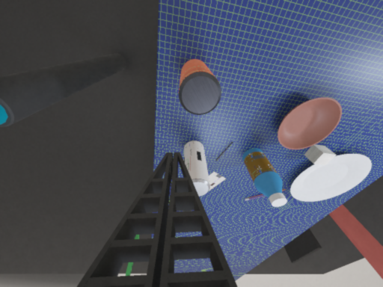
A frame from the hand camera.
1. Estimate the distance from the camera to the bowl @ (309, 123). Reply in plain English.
The image puts the bowl @ (309, 123) at a depth of 35.2 cm.
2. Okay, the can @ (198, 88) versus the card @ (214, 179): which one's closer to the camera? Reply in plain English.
Out of the can @ (198, 88) and the card @ (214, 179), closest to the camera is the can.
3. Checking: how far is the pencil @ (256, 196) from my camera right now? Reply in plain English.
The camera is separated from the pencil @ (256, 196) by 52.4 cm.
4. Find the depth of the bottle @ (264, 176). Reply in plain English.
The camera sees the bottle @ (264, 176) at a depth of 32.1 cm.
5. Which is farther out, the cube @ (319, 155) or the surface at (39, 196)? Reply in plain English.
Between the cube @ (319, 155) and the surface at (39, 196), the more distant from the lens is the surface at (39, 196).
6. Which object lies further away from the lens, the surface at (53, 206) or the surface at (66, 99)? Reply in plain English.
Checking the surface at (53, 206) against the surface at (66, 99), the farther from the camera turns out to be the surface at (53, 206).
